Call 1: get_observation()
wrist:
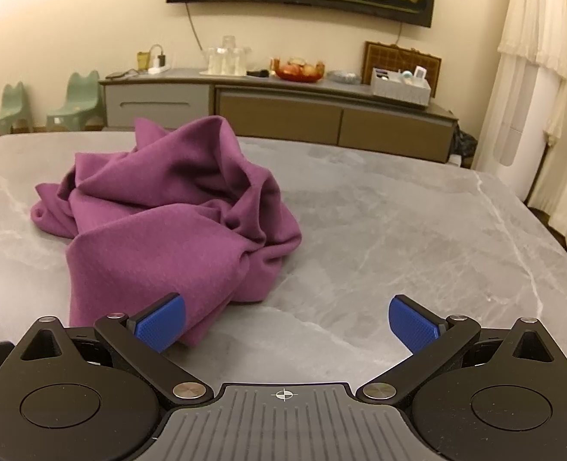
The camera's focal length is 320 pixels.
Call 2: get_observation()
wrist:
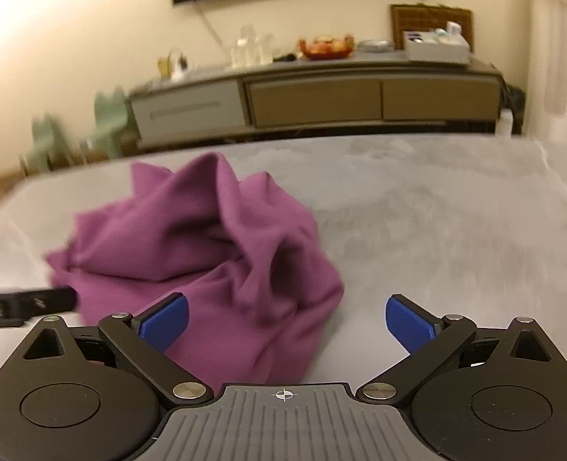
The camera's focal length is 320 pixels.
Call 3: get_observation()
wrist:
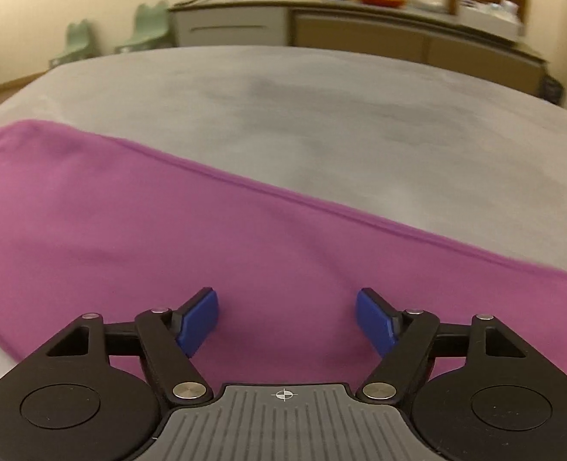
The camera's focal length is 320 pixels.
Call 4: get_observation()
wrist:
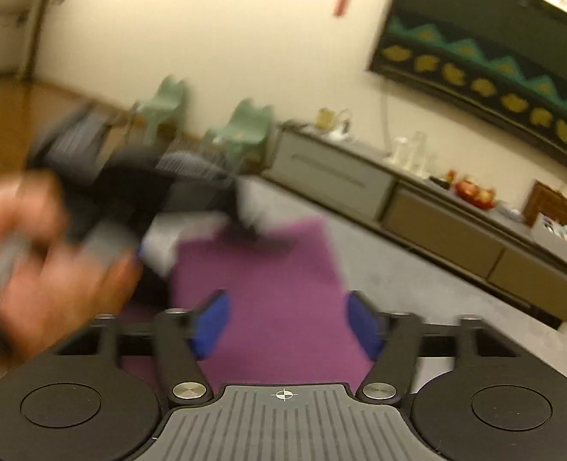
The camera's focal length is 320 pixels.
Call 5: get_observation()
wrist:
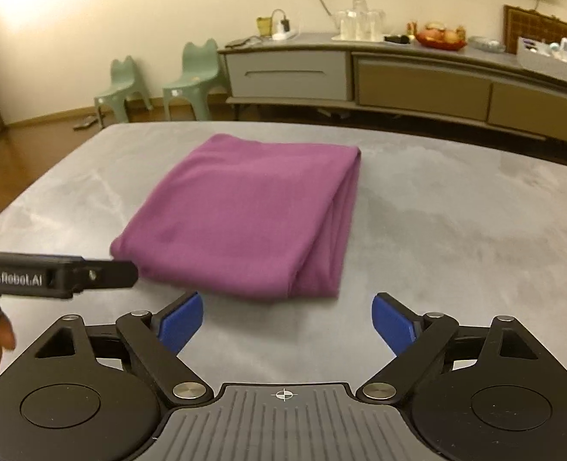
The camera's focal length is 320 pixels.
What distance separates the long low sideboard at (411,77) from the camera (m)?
1.20m
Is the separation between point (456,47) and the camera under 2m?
yes
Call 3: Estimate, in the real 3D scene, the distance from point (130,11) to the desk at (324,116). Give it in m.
2.29m
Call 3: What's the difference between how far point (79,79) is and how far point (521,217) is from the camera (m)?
0.34m
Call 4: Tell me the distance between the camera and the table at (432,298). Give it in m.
0.51m
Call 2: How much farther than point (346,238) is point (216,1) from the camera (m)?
1.10m
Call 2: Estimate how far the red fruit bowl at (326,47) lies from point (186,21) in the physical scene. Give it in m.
0.87m
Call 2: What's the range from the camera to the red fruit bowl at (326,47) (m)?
1.37m
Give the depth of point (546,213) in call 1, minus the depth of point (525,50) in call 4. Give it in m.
0.39m
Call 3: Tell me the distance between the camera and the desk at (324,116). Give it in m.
0.38m
